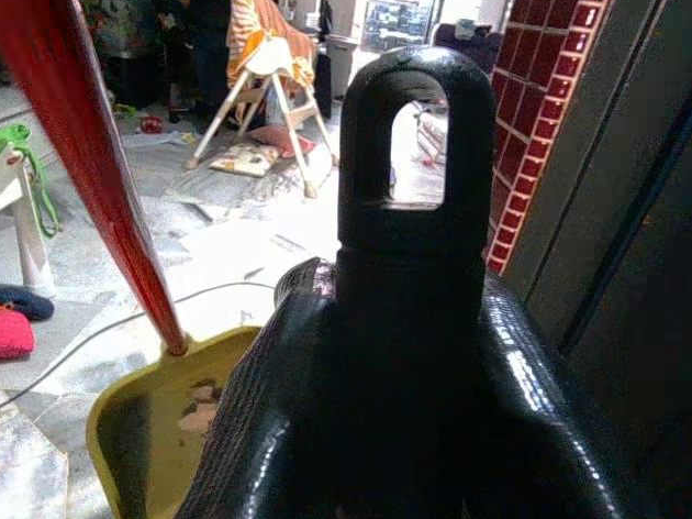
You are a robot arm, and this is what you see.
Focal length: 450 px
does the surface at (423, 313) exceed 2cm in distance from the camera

yes

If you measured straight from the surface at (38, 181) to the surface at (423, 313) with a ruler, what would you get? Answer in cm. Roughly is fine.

134cm

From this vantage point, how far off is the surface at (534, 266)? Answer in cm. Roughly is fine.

45cm

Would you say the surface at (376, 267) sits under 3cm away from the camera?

no

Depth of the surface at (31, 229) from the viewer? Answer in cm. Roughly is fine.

114cm

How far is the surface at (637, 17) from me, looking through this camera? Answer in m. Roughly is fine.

0.33m

